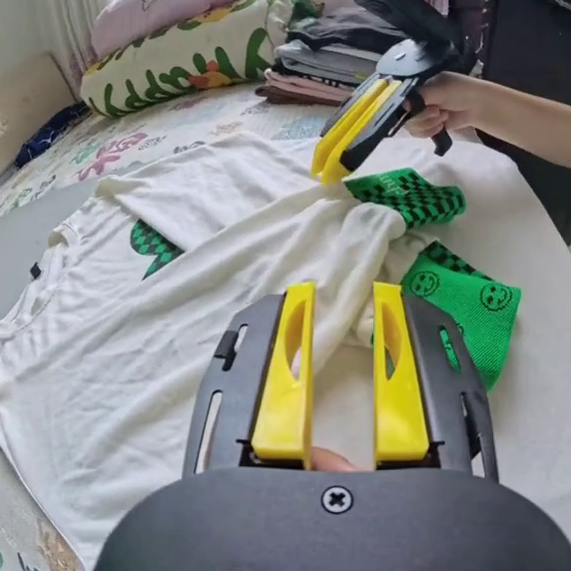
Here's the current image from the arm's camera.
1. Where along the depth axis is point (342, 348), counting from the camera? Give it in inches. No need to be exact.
Roughly 15 inches from the viewpoint.
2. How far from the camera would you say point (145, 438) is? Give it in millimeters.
Around 366 millimeters.
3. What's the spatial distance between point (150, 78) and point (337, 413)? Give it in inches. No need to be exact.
About 91 inches apart.
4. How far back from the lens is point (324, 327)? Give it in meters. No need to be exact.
The depth is 0.37 meters.
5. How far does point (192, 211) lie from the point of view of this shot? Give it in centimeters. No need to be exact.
Estimated at 65 centimeters.
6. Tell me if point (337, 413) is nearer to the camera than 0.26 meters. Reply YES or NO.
NO
